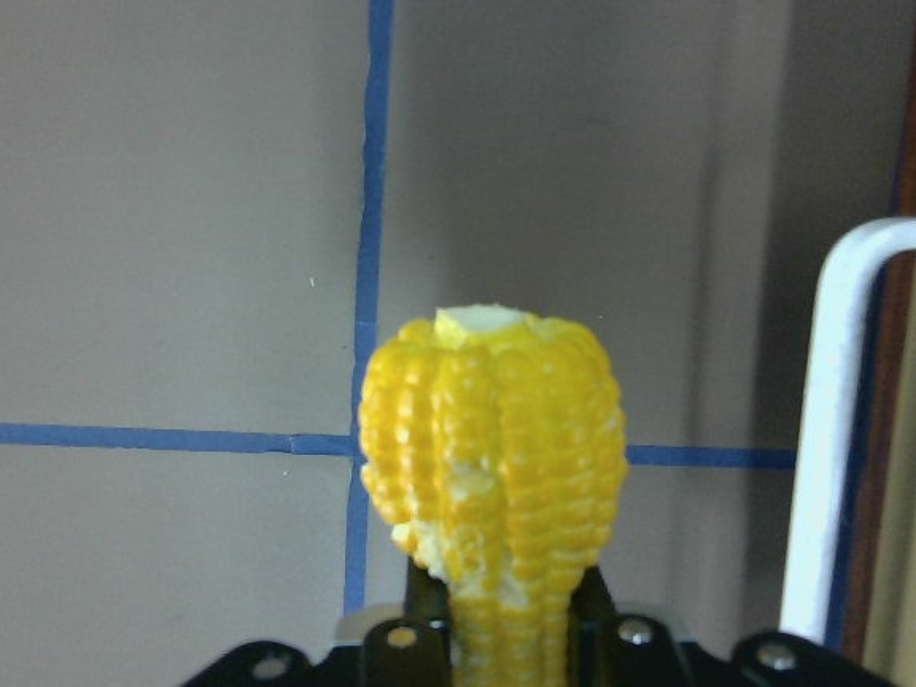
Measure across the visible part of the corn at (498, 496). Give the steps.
Physical size ~ 4.4 cm
Edge pixels: (371, 496), (617, 496)
Size in pixels = 617 - 371 = 246 px
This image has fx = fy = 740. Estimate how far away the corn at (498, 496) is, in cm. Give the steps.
Distance from the camera = focal length * physical size / size in pixels = 740 * 4.4 / 246 = 13.2 cm
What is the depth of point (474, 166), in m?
0.328
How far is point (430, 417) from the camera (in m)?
0.127
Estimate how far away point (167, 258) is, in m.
0.331
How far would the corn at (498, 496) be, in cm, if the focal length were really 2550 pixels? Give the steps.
Distance from the camera = focal length * physical size / size in pixels = 2550 * 4.4 / 246 = 45.6 cm
